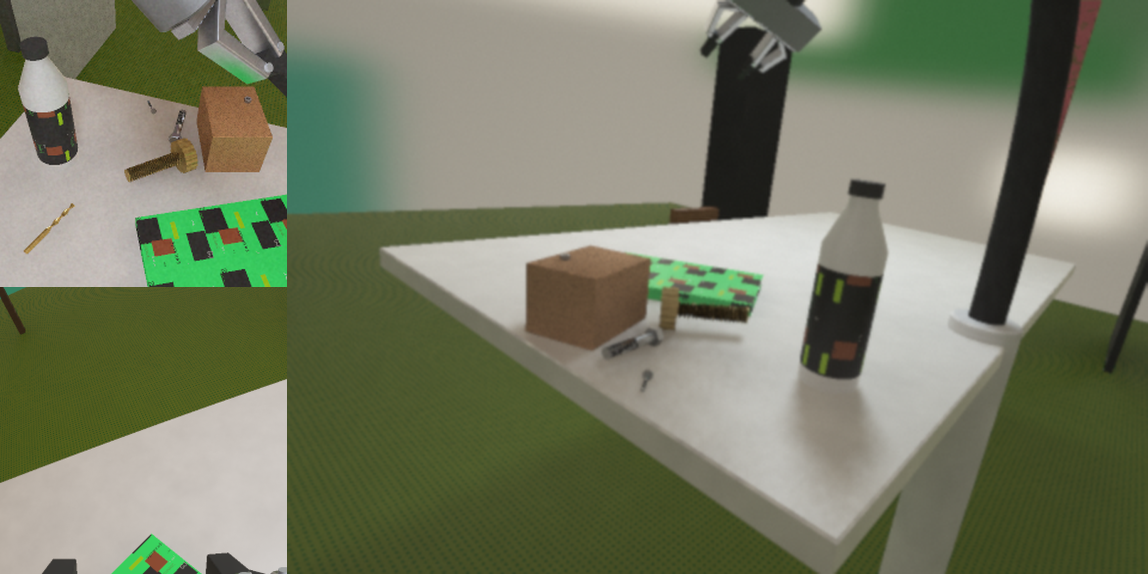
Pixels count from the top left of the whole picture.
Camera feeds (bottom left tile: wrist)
(1) Where along the depth axis is the point at (218, 339), counting from the camera?
Solution: 203.5 centimetres
(2) Which is closer to the camera if you compare the point at (101, 466) and the point at (64, 321)?
Solution: the point at (101, 466)
(3) Q: distance between the point at (228, 442) and the point at (218, 339)?
Solution: 166.6 centimetres
(4) How much depth separates the point at (26, 570) from the point at (74, 445)?
Solution: 122.4 centimetres
(5) Please determine how far apart the point at (26, 570) and the point at (175, 521) are.
Solution: 24.1 centimetres
